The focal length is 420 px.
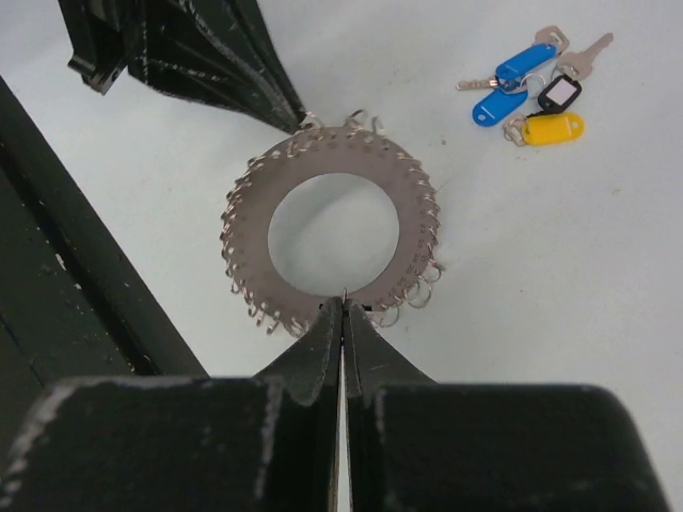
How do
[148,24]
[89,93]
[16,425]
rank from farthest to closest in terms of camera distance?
[89,93], [16,425], [148,24]

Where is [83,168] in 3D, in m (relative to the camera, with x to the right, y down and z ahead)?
(-0.211, -0.073, 0.332)

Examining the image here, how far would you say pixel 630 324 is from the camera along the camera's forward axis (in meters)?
0.294

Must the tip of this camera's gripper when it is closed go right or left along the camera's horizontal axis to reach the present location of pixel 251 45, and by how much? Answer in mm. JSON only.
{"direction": "left", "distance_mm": 42}

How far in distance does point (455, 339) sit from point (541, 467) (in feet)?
0.915

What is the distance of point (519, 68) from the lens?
1.029 feet

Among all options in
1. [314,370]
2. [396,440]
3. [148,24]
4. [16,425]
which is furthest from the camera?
[16,425]

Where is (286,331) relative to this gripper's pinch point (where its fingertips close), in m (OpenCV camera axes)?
(-0.041, 0.034, 0.142)

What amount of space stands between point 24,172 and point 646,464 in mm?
434

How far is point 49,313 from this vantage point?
0.312 metres

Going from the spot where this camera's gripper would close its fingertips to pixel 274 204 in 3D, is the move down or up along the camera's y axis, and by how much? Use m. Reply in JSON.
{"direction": "up", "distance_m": 0.051}

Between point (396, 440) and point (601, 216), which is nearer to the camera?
point (396, 440)

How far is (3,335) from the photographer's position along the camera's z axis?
1.019 ft

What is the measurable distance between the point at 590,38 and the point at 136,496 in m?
0.411

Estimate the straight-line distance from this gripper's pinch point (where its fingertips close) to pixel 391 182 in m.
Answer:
0.146

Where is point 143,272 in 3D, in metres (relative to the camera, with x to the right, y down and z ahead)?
(-0.155, 0.010, 0.317)

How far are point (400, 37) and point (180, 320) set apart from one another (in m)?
0.281

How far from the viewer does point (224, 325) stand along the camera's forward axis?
30.8cm

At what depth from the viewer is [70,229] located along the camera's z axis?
333 mm

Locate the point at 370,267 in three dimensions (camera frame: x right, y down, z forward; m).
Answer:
(0.018, 0.006, 0.308)

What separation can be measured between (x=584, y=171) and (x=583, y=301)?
0.322 feet

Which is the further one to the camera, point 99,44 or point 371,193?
point 371,193

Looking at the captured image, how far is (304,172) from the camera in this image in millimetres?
255

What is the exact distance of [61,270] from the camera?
1.041 ft

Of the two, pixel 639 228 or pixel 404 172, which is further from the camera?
pixel 639 228

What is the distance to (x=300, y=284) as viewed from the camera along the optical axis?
0.309 m

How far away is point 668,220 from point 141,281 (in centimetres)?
39.9
